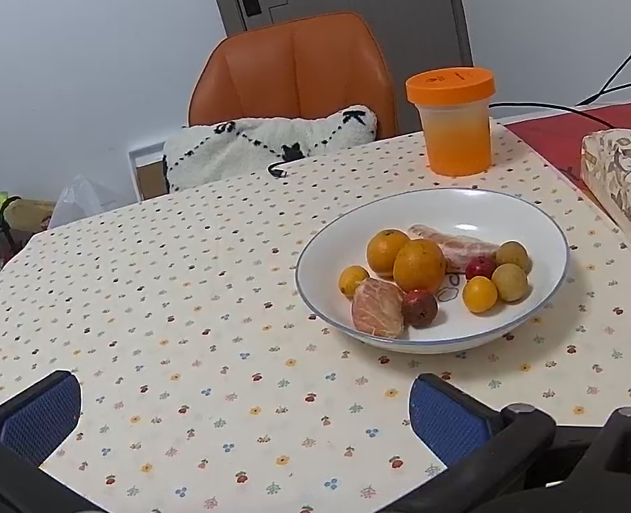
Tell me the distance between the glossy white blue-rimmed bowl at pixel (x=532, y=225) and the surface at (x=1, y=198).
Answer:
198.0 cm
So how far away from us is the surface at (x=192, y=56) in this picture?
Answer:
174.1 cm
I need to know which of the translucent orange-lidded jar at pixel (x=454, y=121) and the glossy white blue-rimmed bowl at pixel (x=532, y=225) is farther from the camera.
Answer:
The translucent orange-lidded jar
